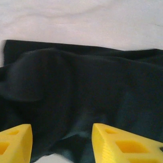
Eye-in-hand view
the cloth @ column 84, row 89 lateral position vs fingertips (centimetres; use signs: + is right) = 3.6
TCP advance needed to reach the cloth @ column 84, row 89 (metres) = 0.132
